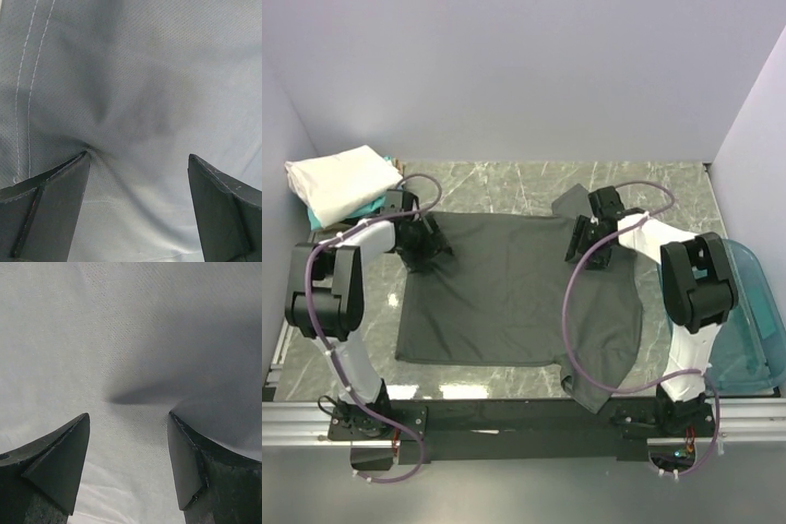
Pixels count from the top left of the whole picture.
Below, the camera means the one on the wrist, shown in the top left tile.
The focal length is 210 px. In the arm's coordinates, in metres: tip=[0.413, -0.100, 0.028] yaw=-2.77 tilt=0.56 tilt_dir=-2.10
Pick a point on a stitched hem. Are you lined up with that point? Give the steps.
Stitched hem: pixel (27, 82)
Going straight down, the gripper lands at: (128, 145)
Gap right in the picture ~ -0.055 m
Gap up in the picture ~ 0.057 m
Picture right, in the arm's axes = (cos(yaw), sin(yaw)) = (cos(-2.77), sin(-2.77)) = (-0.932, -0.363)
Picture up, in the arm's axes = (-sin(yaw), cos(yaw)) = (0.363, -0.932)
Move = gap right * picture right + gap up * picture up = -0.055 * (-0.932, -0.363) + 0.057 * (0.363, -0.932) = (0.072, -0.033) m
Goal = tip + move = (0.413, -0.100) + (0.072, -0.033) = (0.485, -0.133) m
Distance to move = sqrt(0.072**2 + (-0.033)**2) = 0.079 m
Lined up (within 0.02 m)? 0.079 >= 0.02, so no
